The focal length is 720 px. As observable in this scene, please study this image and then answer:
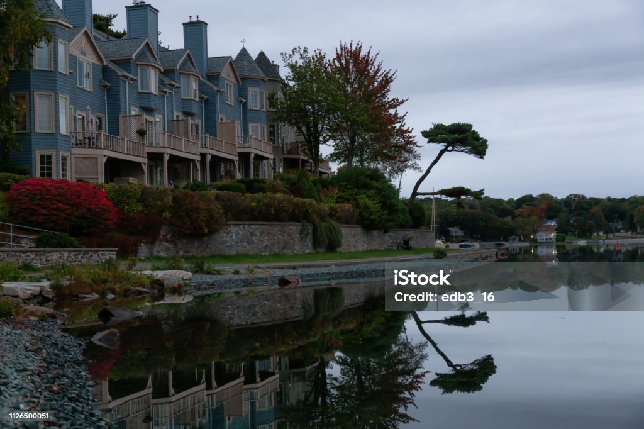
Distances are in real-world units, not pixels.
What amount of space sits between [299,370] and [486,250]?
60.3m

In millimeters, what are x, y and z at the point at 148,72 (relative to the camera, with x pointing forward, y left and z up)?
(44438, 10687, 8786)

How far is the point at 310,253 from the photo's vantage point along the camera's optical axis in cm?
4072

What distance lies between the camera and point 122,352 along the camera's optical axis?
14.2 m

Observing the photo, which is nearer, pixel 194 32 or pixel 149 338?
pixel 149 338

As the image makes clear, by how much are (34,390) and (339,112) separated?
1884 inches

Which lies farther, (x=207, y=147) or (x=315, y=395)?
(x=207, y=147)

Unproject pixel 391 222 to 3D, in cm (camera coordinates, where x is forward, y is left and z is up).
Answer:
(5091, -491, -56)

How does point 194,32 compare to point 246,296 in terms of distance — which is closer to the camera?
point 246,296

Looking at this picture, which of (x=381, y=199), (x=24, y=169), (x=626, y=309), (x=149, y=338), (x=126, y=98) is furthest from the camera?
(x=381, y=199)

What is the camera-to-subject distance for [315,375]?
41.7ft

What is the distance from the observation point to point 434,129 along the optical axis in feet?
203

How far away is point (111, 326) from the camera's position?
1759 cm

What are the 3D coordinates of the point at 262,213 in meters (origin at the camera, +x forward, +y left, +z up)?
(38.66, 3.19, 0.05)

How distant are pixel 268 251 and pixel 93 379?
26533 millimetres

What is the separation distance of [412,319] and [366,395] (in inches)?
351

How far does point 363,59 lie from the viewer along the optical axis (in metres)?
59.0

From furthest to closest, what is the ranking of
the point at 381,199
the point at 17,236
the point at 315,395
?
the point at 381,199 → the point at 17,236 → the point at 315,395

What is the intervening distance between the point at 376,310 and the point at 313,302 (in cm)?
246

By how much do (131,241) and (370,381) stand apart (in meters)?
21.8

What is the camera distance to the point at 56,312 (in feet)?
63.0

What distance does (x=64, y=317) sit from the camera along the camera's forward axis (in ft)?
61.4

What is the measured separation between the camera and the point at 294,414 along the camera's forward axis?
1043 centimetres
